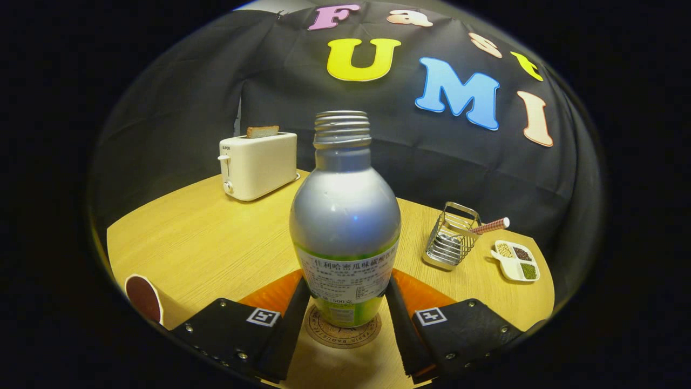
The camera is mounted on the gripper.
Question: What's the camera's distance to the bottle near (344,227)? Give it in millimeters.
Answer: Approx. 74 millimeters.

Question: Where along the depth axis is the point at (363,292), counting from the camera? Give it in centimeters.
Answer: Approx. 9.4 centimeters.

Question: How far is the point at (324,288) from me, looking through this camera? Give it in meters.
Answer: Approx. 0.093 meters.

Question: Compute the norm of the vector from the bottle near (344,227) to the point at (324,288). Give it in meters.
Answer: Approx. 0.052 meters.

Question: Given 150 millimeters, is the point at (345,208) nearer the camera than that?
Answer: Yes.

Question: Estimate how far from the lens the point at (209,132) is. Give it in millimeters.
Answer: Approx. 675 millimeters.

